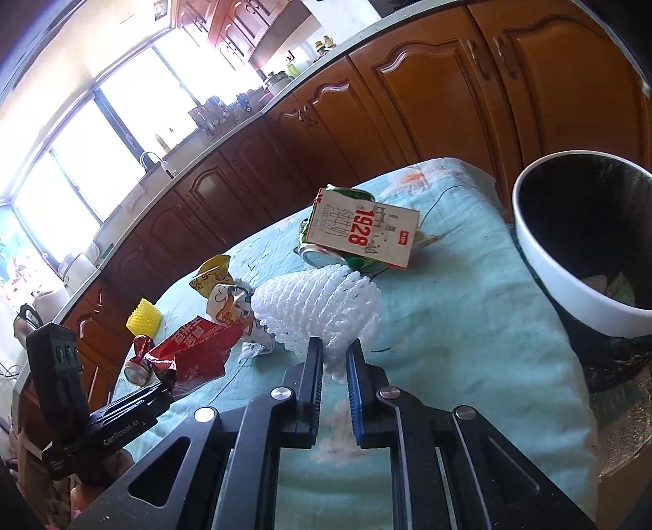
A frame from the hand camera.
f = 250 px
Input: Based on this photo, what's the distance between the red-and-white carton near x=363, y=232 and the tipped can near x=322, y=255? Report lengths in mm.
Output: 45 millimeters.
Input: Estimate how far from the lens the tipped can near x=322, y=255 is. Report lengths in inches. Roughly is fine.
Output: 9 inches.
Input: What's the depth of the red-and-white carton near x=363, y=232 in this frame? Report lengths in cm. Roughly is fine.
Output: 20 centimeters.
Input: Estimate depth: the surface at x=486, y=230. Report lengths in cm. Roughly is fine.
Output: 18 centimeters.
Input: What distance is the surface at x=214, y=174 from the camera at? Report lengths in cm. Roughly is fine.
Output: 129 centimeters.
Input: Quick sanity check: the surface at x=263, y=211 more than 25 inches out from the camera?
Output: Yes.
